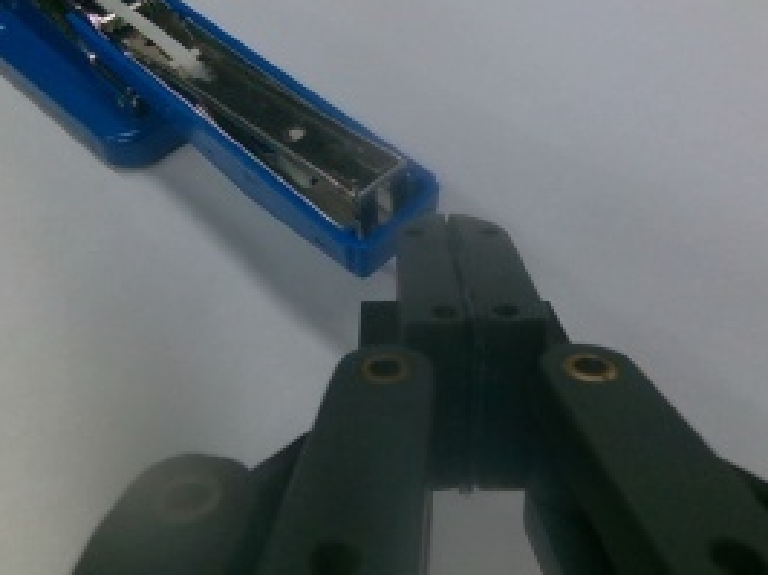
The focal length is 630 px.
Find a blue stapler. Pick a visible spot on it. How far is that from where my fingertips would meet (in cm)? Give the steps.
Where the fingertips would meet: pixel (441, 264), depth: about 11.2 cm
Blue stapler: pixel (148, 82), depth: about 15.4 cm
Ahead = object depth - fingertip depth = 15.4 - 11.2 = 4.2 cm
Right of the fingertips: about -6.9 cm
Down from the fingertips: about -4.2 cm
Distance = sqrt(ahead^2 + right^2 + down^2) = sqrt(4.2^2 + (-6.9)^2 + (-4.2)^2) = 9.1 cm
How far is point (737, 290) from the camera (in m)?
0.151
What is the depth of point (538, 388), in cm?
7.0
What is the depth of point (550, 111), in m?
0.188
